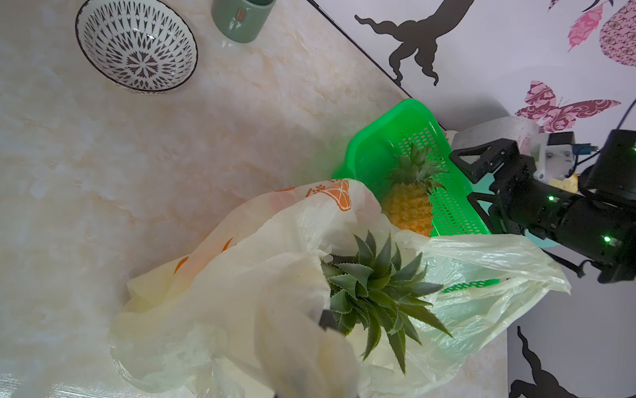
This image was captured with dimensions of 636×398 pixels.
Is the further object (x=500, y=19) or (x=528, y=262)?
(x=500, y=19)

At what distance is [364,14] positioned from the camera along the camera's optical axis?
21.46 inches

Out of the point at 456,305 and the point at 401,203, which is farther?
the point at 401,203

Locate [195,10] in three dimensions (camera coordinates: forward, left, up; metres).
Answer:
(0.376, 0.185, 0.266)

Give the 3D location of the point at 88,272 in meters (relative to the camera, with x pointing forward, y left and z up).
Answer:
(0.276, 0.238, -0.071)

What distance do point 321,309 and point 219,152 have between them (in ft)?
1.051

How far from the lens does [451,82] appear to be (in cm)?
63.3

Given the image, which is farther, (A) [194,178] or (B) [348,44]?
(B) [348,44]

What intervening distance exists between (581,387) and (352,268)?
0.773 metres

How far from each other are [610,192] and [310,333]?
0.351m

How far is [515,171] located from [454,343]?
21.9 centimetres

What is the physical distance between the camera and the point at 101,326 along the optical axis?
277 mm

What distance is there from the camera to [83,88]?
290 mm

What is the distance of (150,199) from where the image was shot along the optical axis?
31.5cm

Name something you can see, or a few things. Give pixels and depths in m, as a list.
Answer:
- black-and-white patterned ceramic bowl (137, 40): 0.310 m

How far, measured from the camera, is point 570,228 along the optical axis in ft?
0.980

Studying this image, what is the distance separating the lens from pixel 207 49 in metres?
0.379

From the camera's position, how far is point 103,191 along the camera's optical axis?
0.953 ft
